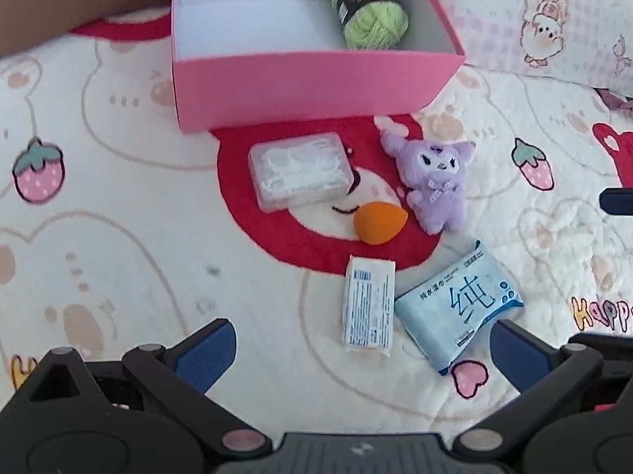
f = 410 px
1. Sliding a ruler held flat across the picture from its bottom edge upward, which of the green yarn or the white packet near 369,284 does the ruler reach first?
The white packet
2. To push the wipes pack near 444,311 aside, should the gripper travel along the right or left part of the frame?
Right
